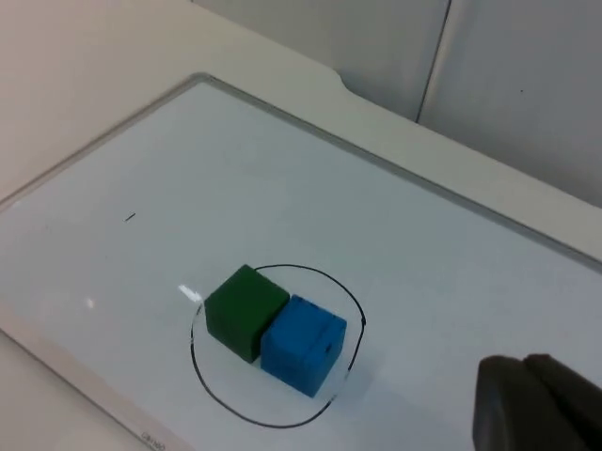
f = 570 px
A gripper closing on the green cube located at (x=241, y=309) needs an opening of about 0.051 metres.
